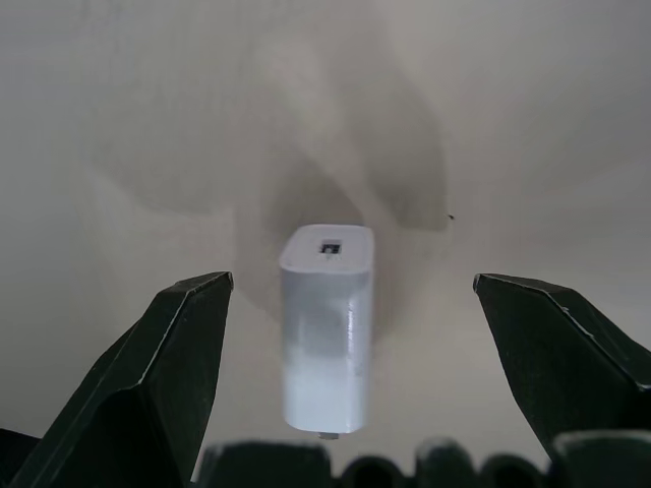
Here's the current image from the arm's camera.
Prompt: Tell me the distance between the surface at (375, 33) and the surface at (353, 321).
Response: Straight line: 2.9 inches.

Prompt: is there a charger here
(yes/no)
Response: yes

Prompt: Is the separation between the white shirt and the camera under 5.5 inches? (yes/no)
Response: I can't find the white shirt in this picture.

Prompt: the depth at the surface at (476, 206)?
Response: Maybe 4.6 inches.

